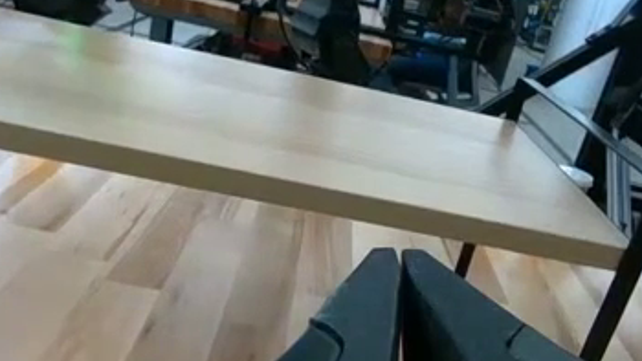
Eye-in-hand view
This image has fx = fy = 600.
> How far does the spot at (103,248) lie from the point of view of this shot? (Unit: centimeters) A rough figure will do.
Approx. 43 cm
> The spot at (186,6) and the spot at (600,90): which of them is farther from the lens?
The spot at (186,6)
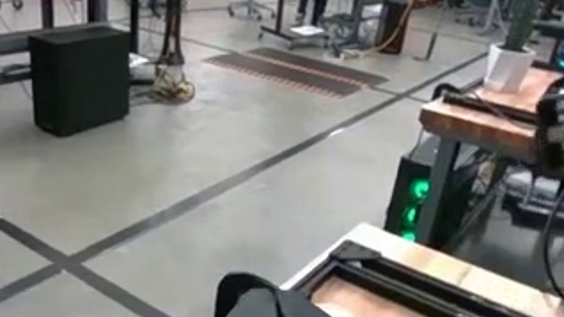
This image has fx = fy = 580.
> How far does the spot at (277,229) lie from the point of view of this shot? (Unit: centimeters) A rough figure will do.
Approx. 278 cm
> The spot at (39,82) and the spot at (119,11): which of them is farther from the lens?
The spot at (119,11)
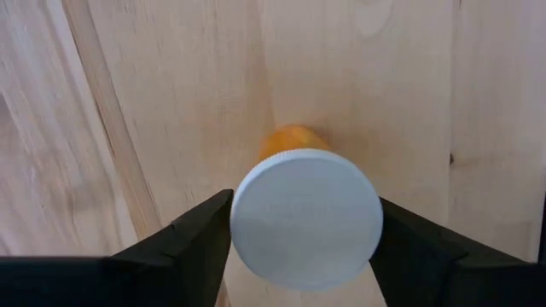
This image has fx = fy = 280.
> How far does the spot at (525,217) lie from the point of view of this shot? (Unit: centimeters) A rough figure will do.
Approx. 16 cm
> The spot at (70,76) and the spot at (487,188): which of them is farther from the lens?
The spot at (487,188)
